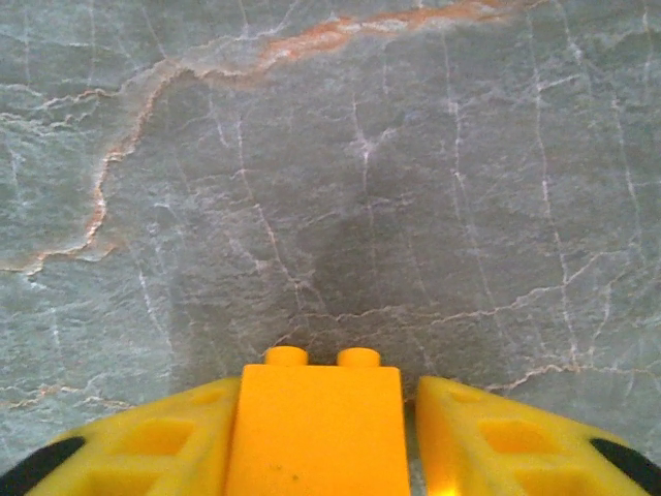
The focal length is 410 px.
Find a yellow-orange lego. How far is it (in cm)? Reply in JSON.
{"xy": [316, 439], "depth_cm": 7.8}
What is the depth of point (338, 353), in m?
0.093
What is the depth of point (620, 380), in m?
0.093
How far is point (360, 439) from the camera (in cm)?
7.8
